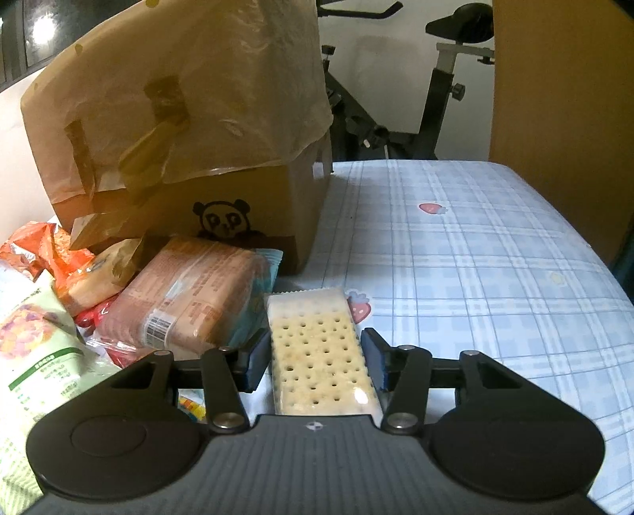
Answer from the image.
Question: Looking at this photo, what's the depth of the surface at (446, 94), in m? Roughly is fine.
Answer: 0.69 metres.

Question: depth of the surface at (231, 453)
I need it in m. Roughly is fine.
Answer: I'd say 0.05 metres.

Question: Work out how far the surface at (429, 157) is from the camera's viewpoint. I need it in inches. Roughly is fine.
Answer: The camera is 34 inches from the surface at (429, 157).

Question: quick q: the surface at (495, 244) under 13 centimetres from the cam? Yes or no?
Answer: no

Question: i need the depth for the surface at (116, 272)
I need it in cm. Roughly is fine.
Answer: That's 19 centimetres.

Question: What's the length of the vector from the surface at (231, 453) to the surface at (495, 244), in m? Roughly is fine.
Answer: About 0.25 metres.

